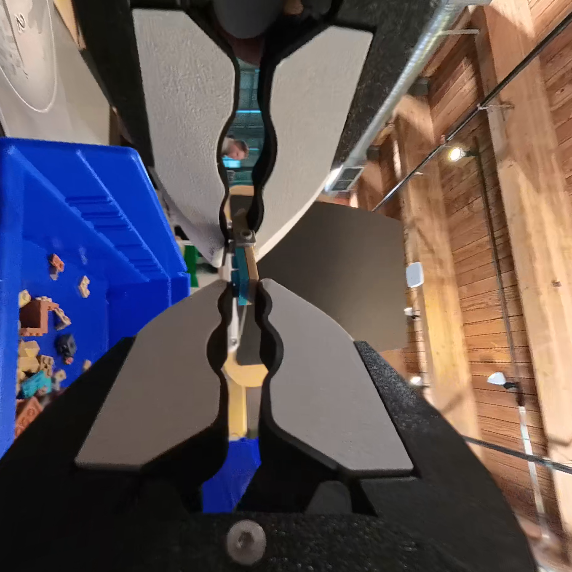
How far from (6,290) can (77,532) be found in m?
0.126

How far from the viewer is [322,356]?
9.1 cm

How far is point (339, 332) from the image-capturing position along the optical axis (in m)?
0.102

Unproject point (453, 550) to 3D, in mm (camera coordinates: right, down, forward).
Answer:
(26, 42, 54)

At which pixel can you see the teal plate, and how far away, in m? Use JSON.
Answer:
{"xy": [241, 281], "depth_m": 0.124}

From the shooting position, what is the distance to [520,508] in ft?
9.985

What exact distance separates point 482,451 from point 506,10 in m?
3.741

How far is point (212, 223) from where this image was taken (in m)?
0.130

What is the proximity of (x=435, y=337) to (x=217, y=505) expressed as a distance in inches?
146.01

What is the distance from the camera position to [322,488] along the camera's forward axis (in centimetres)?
5.9

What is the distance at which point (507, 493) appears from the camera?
3183 millimetres

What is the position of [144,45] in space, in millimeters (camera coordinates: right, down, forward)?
(-38, -63, 90)

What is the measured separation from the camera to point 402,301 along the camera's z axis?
30.86 inches

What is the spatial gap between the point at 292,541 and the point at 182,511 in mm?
19

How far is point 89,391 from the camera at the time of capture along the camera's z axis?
0.235 feet
